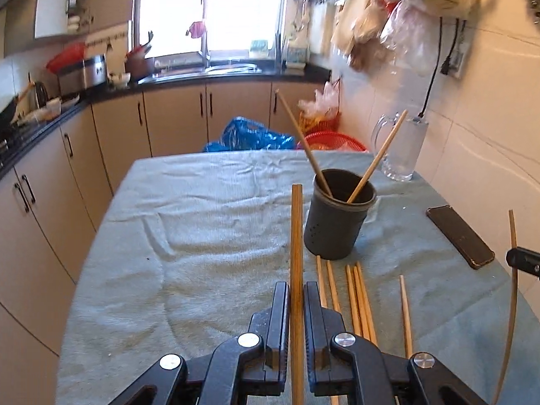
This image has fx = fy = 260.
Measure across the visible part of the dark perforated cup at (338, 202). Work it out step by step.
True size ≈ 12.6 cm
Edges: (314, 254), (353, 172)
Size in pixels = √((353 − 314)² + (254 − 172)²) = 91 px
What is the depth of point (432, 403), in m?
0.048
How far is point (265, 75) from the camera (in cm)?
124.6
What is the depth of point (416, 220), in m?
0.454
